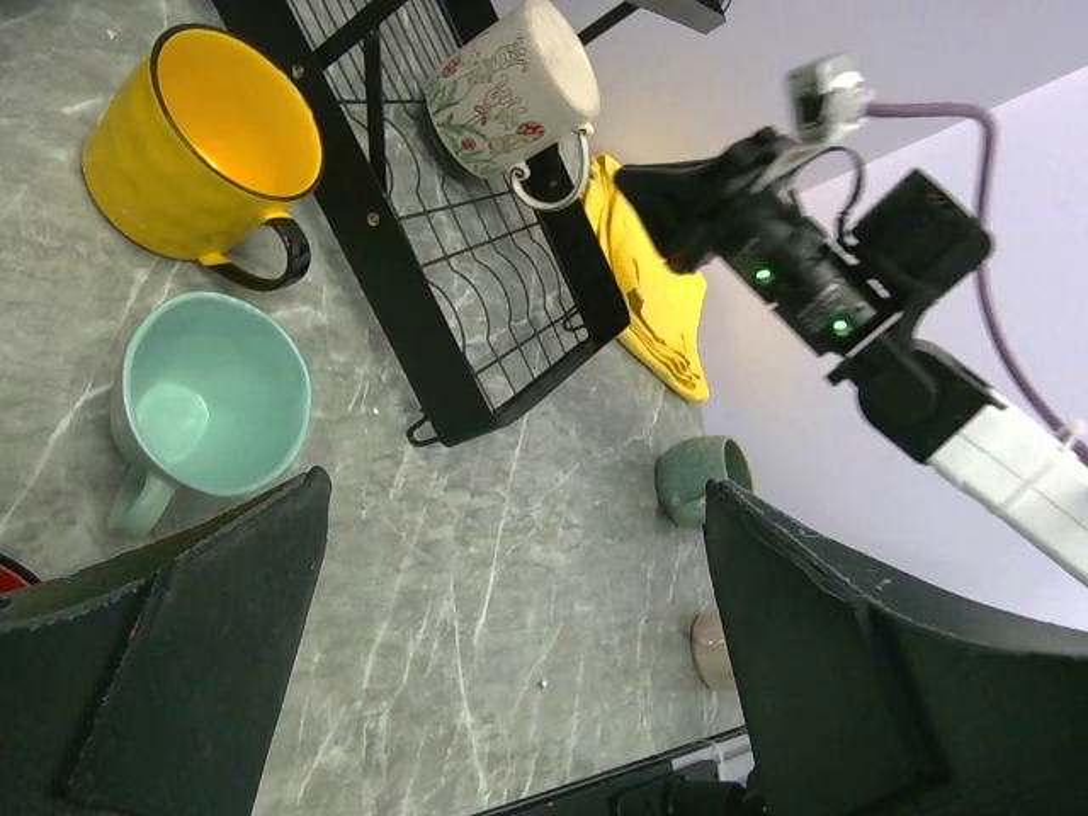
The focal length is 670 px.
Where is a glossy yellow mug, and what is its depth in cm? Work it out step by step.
Location: (235, 114)
Opposite edges: (165, 255), (281, 71)
Size in the image = √((281 - 165)² + (255 - 71)²) = 218 px
Real size ≈ 11.3 cm
Distance from the camera = focal length × real size / size in the image = 670 × 11.3 / 218 = 34.7 cm
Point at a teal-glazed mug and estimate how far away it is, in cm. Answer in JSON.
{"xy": [209, 407], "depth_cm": 34.3}
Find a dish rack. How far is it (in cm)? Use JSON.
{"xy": [493, 293], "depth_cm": 59.6}
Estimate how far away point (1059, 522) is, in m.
0.384
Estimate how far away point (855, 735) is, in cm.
7.6
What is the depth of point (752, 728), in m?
0.114
